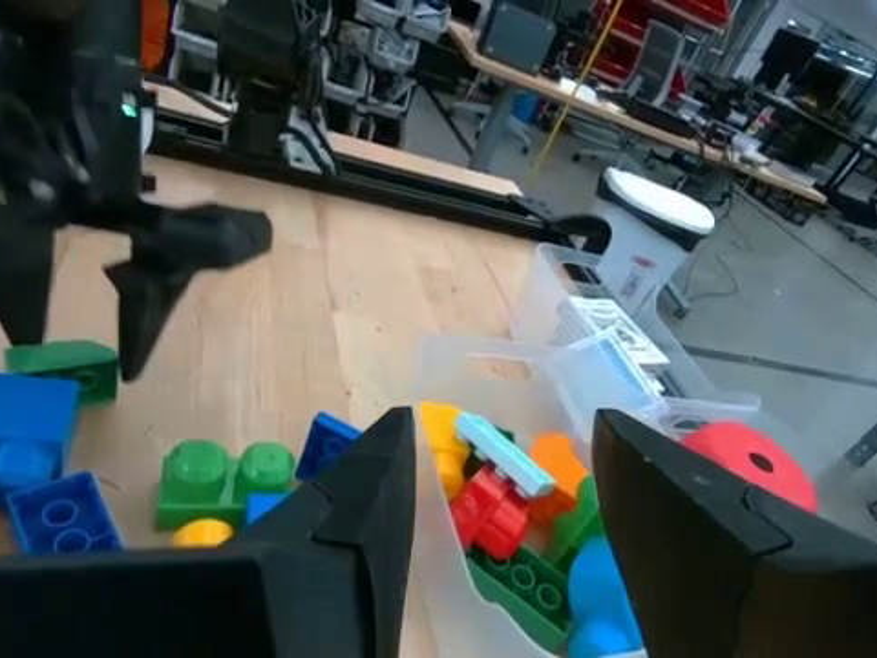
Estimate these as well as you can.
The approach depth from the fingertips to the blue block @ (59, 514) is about 11 centimetres.
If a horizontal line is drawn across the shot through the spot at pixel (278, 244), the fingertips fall below it.
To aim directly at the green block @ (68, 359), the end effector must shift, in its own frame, down.
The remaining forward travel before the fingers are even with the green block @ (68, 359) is 18 centimetres.
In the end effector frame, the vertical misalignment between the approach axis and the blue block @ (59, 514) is 10 centimetres down.
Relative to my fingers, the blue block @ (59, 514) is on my left.
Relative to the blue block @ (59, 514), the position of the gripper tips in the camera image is higher.
